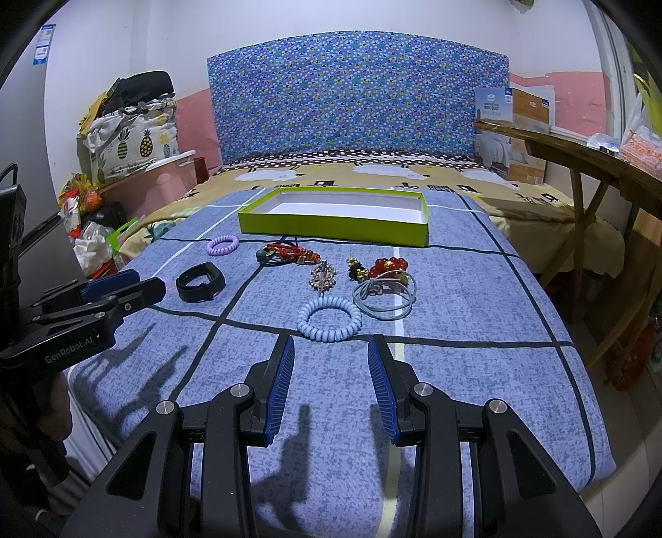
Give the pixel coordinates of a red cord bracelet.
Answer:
[289,253]

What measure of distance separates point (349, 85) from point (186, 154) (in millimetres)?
1002

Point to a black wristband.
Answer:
[200, 282]

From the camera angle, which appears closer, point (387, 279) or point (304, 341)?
point (304, 341)

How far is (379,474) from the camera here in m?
0.108

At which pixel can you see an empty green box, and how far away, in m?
(333, 221), 0.329 m

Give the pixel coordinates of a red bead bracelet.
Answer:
(382,266)

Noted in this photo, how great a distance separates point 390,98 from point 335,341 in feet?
5.058

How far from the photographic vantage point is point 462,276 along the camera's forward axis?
0.842 ft

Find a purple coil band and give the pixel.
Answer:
[222, 244]

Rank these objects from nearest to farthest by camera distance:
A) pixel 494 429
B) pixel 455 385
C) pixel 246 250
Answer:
pixel 494 429 → pixel 455 385 → pixel 246 250

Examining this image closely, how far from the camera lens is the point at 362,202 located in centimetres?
45.3

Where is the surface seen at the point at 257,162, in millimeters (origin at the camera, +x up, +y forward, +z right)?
(684, 1362, -424)

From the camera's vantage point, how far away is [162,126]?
87.4 cm

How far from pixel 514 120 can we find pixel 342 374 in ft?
4.579

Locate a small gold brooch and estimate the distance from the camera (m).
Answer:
(324, 275), 0.272 m

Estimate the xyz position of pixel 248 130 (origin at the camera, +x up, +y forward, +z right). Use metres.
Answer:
(0.947, 1.385, -0.519)

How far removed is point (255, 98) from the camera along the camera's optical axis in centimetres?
125.8

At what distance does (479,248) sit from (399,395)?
0.307m

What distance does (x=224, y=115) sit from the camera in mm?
1323

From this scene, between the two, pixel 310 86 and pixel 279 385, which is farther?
pixel 310 86

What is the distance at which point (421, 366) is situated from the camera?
16.8 cm

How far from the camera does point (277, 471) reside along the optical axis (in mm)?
110
